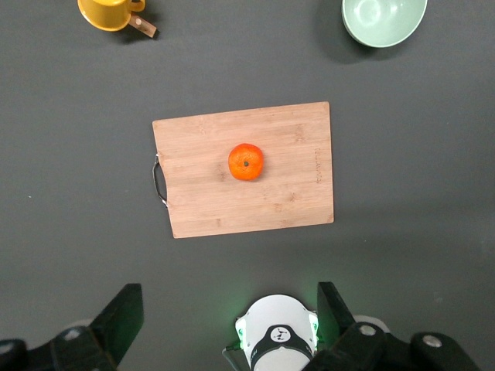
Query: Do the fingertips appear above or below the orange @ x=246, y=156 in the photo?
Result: Below.
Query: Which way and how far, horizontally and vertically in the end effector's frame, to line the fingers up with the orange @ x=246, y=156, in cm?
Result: Right by 0.4 centimetres; up by 8.6 centimetres.
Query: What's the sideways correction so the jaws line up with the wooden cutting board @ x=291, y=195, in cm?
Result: Right by 9.1 centimetres.
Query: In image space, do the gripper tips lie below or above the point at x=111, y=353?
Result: Above.
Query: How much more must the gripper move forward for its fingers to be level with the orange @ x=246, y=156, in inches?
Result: 14.3 inches.
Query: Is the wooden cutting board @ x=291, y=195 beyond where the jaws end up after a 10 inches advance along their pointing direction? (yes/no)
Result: Yes.
